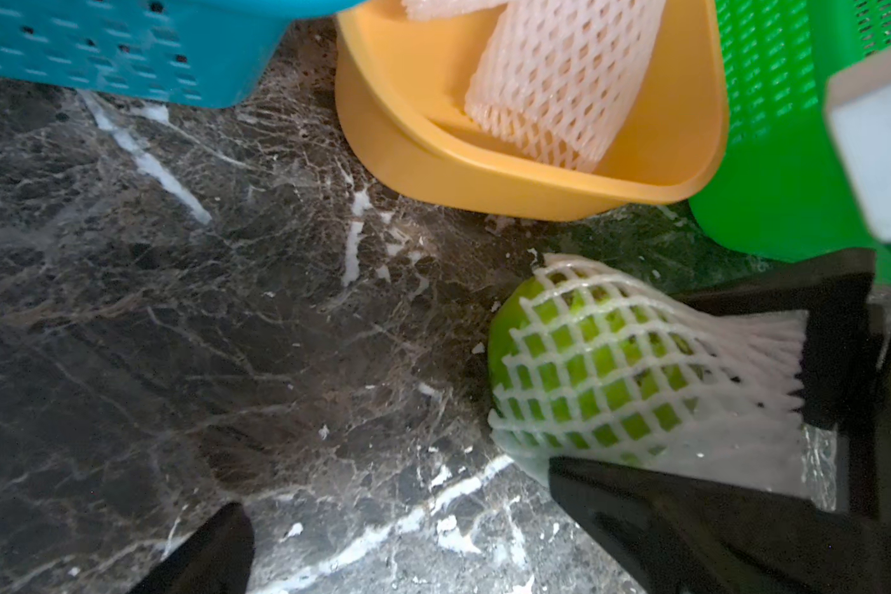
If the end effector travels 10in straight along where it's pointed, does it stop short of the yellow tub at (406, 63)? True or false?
False.

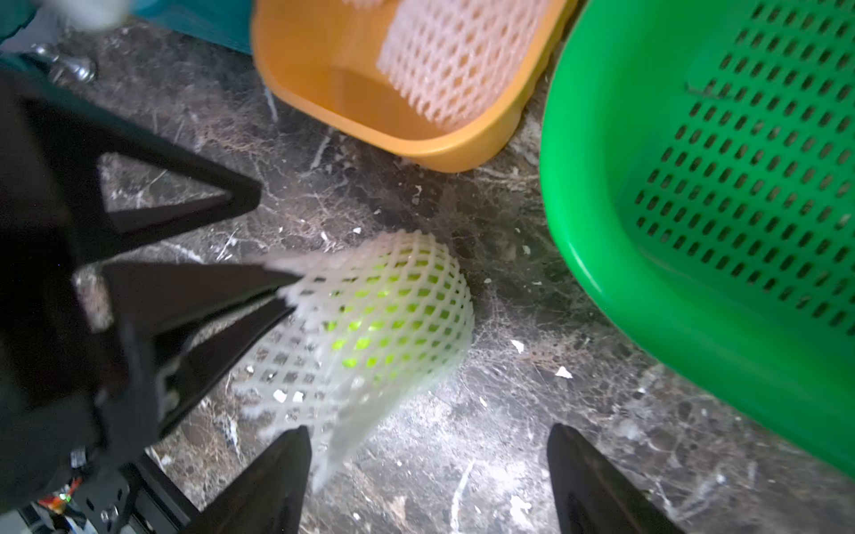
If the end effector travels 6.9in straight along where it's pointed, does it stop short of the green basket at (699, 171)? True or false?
False.

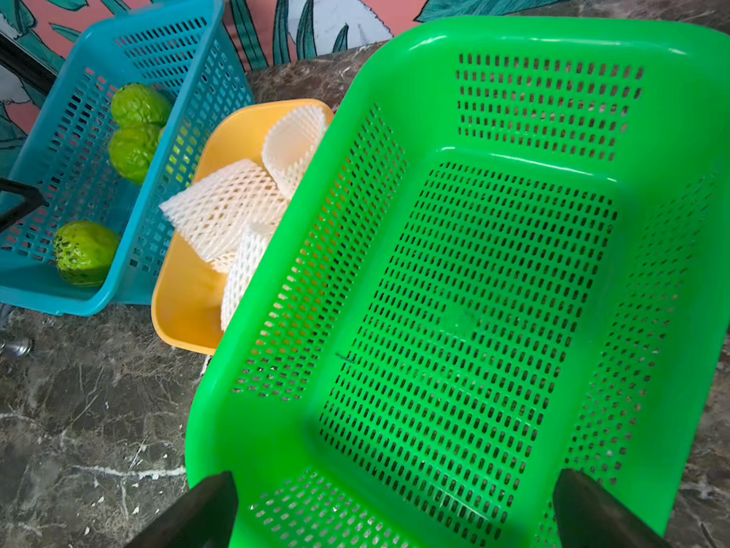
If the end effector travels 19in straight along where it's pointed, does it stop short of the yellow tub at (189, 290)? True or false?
False.

